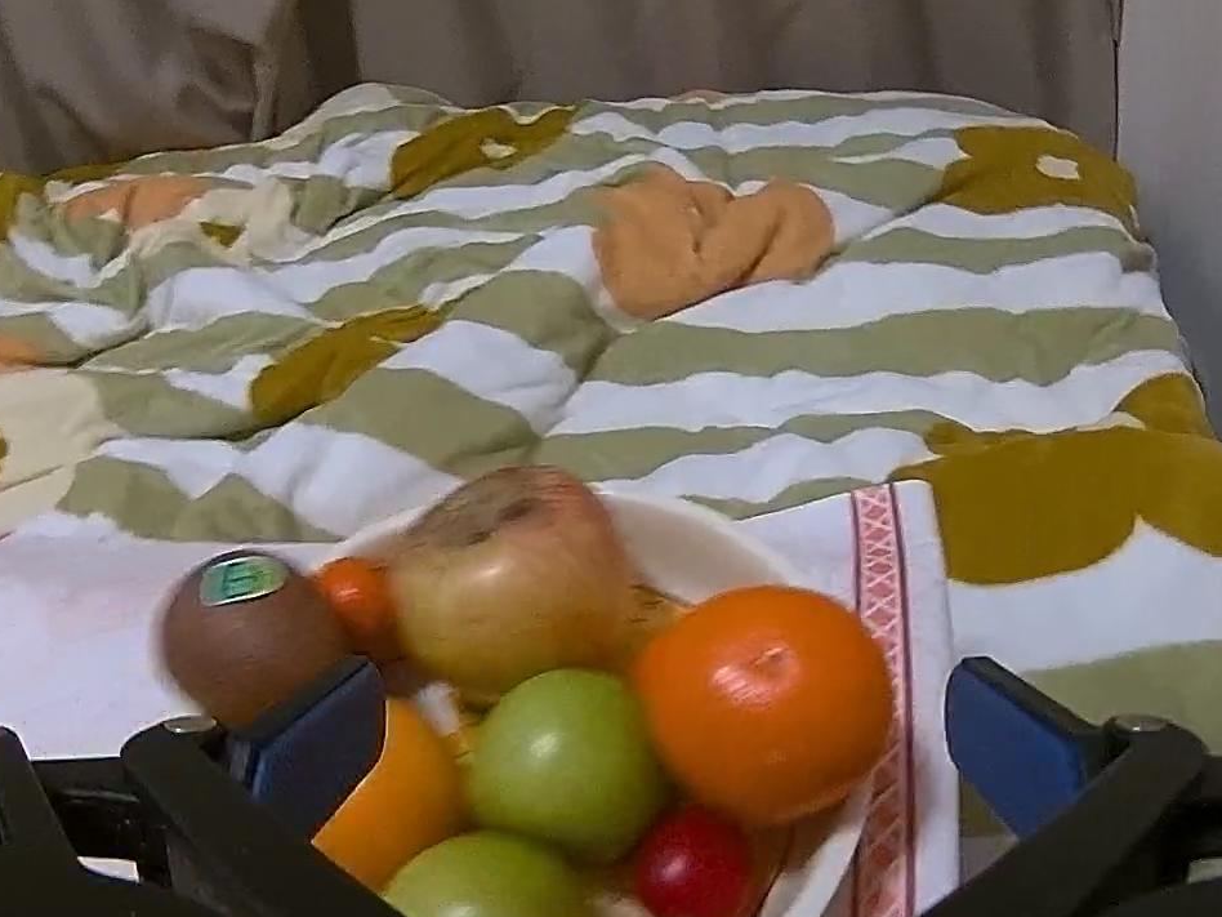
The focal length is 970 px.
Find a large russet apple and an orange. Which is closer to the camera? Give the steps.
Large russet apple: pixel (512, 575), depth ~ 25.4 cm
Orange: pixel (770, 709), depth ~ 20.8 cm
Comparison: 20.8 < 25.4
Answer: orange
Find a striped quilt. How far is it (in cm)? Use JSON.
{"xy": [319, 325], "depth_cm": 85.4}
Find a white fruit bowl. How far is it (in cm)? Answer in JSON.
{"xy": [691, 552], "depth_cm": 30.4}
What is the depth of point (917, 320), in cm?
73.9
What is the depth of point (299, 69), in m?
1.283
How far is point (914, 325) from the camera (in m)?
0.735
